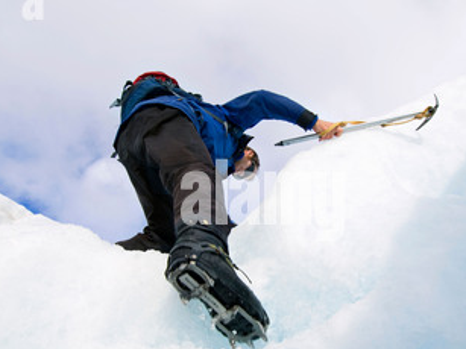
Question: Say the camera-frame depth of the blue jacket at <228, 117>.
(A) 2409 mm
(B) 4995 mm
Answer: A

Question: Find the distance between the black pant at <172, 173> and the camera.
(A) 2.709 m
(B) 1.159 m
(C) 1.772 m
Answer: C

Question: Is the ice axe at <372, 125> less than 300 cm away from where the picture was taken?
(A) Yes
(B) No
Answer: A

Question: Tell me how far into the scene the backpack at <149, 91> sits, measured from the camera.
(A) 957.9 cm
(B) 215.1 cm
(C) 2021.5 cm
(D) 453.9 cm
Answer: B

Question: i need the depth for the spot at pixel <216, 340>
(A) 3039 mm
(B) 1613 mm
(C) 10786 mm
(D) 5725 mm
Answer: B

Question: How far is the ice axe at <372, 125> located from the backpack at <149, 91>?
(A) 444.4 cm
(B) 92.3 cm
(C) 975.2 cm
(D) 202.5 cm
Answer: B

